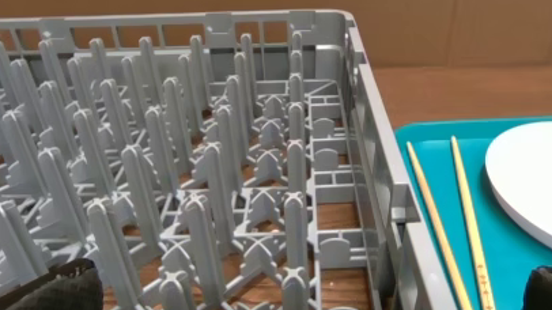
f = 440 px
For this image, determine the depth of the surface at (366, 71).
about 33.3 centimeters
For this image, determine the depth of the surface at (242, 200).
about 36.4 centimeters
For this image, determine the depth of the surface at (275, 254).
about 29.5 centimeters
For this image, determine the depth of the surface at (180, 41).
about 55.0 centimeters
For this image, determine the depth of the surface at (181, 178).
about 40.7 centimeters
